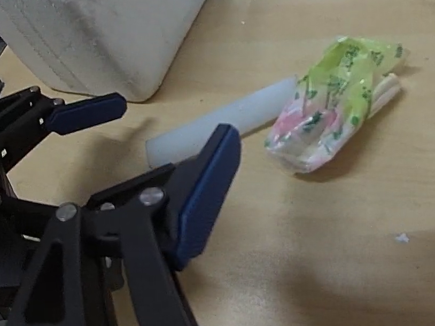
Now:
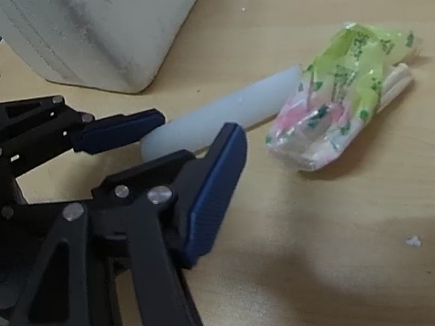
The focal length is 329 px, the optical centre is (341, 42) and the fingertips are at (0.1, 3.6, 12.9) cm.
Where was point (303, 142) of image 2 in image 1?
[299, 145]
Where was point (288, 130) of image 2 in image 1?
[286, 134]
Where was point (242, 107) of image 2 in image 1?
[241, 114]
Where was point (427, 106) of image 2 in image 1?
[416, 112]
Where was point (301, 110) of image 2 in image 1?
[297, 117]
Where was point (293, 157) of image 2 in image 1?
[289, 160]
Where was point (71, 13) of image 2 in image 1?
[82, 26]
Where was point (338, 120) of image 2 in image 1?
[331, 126]
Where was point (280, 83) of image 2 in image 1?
[278, 92]
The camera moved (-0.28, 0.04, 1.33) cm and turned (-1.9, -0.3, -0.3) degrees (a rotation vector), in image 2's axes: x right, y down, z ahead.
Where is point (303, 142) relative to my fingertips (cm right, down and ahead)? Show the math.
Match in image 1: (299, 145)
Lens distortion: small
With the camera's turn undone = (299, 145) rotated by (1.9, 0.3, 0.3) degrees = (301, 133)
Shift in y = 133 - 142 = -9 px, too small to triangulate
Depth: about 13.3 cm
Right of the camera: about -1.6 cm
Down from the camera: about 4.2 cm
Offset = (right, down, depth) - fingertips = (-1.6, 4.2, 13.3) - (0.1, 3.6, 12.9) = (-1.7, 0.6, 0.4) cm
Is that point where the fingertips would close? yes
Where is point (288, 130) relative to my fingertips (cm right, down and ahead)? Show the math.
Match in image 1: (286, 134)
Lens distortion: small
With the camera's turn undone = (286, 134) rotated by (1.9, 0.3, 0.3) degrees = (288, 122)
Shift in y = 122 - 130 = -8 px, too small to triangulate
Depth: about 13.6 cm
Right of the camera = (x - centre x) * depth / focal length = (288 - 341) * 13.6 / 329 = -2.2 cm
Down from the camera = (y - centre y) * depth / focal length = (130 - 42) * 13.6 / 329 = 3.6 cm
Offset = (right, down, depth) - fingertips = (-2.2, 3.6, 13.6) - (0.1, 3.6, 12.9) = (-2.3, 0.0, 0.7) cm
Is that point where the fingertips would close? maybe
